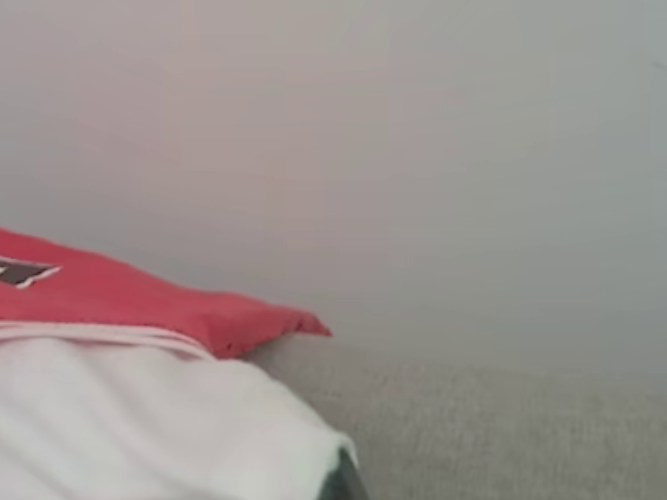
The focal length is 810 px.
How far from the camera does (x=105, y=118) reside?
1.358 feet

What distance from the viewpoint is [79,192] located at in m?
0.46

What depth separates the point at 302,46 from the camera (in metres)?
0.36

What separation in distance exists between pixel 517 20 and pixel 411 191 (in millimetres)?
96

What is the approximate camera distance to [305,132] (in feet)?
1.28

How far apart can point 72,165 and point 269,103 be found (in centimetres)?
12.8

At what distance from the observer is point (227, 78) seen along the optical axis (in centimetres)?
38.1

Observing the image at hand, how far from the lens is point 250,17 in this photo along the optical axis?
1.170 ft

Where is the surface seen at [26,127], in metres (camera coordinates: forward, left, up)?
(0.432, 0.162, 0.064)

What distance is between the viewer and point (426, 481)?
7.90 inches

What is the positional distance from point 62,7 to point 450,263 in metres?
0.22

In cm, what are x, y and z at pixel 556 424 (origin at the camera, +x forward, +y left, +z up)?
(21.4, -6.0, -4.7)

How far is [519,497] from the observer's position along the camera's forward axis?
19.5 centimetres

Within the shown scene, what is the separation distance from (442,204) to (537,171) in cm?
4.7

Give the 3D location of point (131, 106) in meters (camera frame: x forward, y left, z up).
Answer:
(0.406, 0.100, 0.069)

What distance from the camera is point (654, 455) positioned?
0.20 meters

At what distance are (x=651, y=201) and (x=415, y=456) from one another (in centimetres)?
21.2

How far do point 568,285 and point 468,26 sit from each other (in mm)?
139
